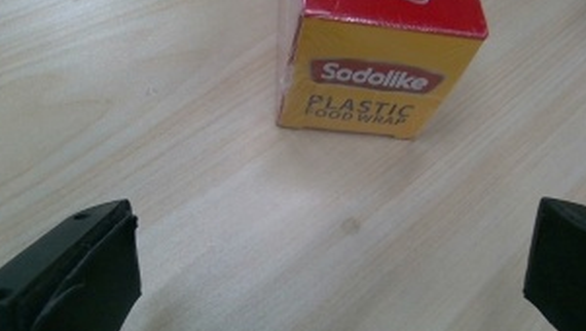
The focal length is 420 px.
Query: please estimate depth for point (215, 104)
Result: 0.156 m
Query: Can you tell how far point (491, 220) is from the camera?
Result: 0.149 m
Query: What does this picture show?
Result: A red and yellow Sadolike plastic food wrap box stands on a light wood-grain surface, with a dark gripper finger at each side of the view.
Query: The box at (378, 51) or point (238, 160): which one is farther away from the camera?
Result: point (238, 160)
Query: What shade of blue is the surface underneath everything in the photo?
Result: The surface isn't blue; it is a pale, light wood colour with visible grain.
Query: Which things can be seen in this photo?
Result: There is a red and yellow box of plastic food wrap, a pale wood-grain surface and two black gripper fingers.
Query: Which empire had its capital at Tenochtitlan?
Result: The Aztec Empire
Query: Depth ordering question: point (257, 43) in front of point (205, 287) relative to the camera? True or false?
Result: false
